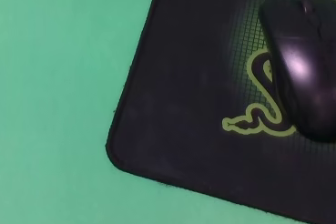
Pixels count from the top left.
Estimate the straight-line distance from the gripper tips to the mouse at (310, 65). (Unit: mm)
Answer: 271 mm
